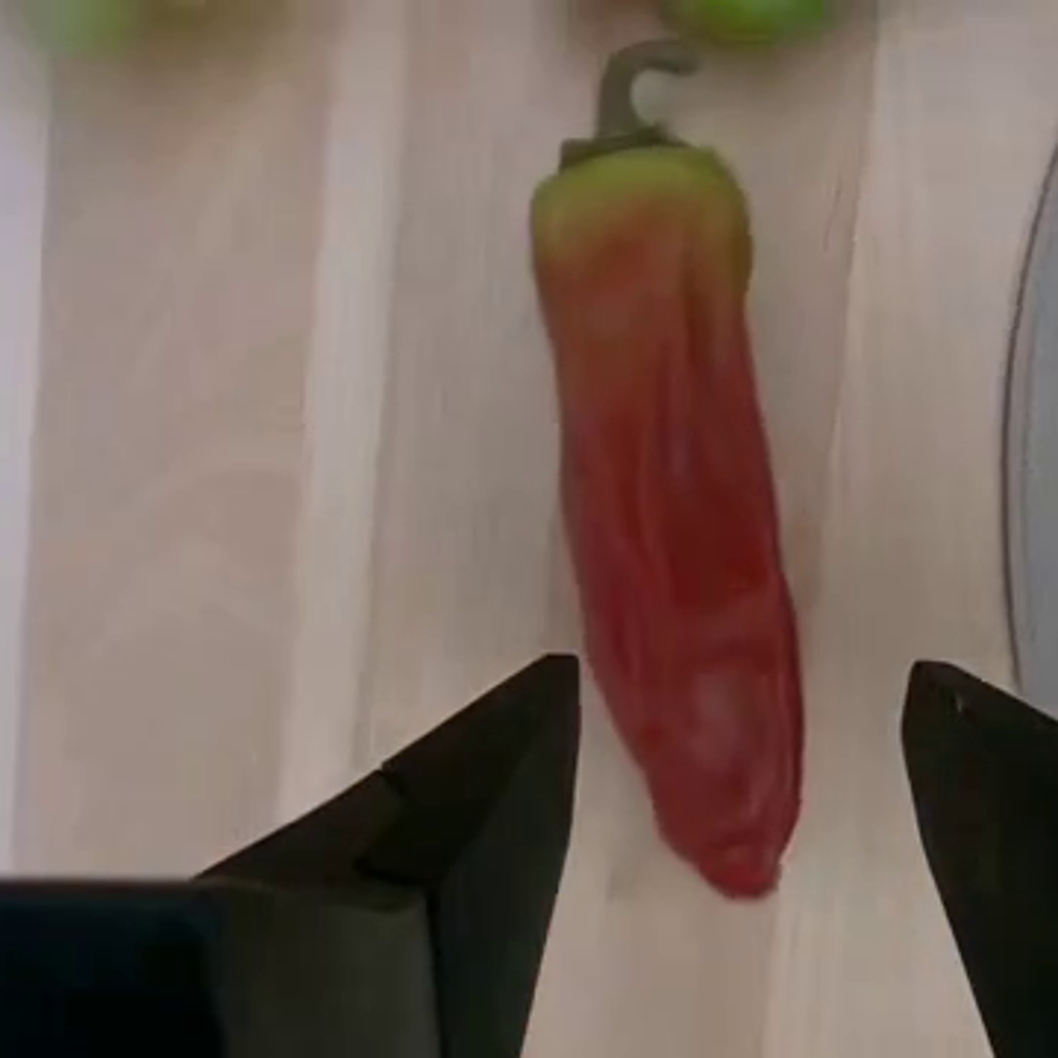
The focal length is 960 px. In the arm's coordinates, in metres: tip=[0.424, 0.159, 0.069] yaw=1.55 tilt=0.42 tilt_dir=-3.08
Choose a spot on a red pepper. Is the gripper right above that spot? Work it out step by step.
Red pepper: at (668, 512)
Going straight down, the gripper lands at: (735, 670)
Error right in the picture ~ -0.012 m
Error up in the picture ~ 0.025 m
Picture right, in the arm's axes = (cos(yaw), sin(yaw)) = (cos(1.55), sin(1.55)) = (0.021, 1.000)
Picture up, in the arm's axes = (-sin(yaw), cos(yaw)) = (-1.000, 0.021)
Move = error right * picture right + error up * picture up = -0.012 * (0.021, 1.000) + 0.025 * (-1.000, 0.021) = (-0.025, -0.011) m
Target = tip + move = (0.424, 0.159) + (-0.025, -0.011) = (0.399, 0.148) m
Distance to move = sqrt((-0.025)**2 + (-0.011)**2) = 0.027 m
Lined up (within 0.02 m)? 0.027 >= 0.02, so no
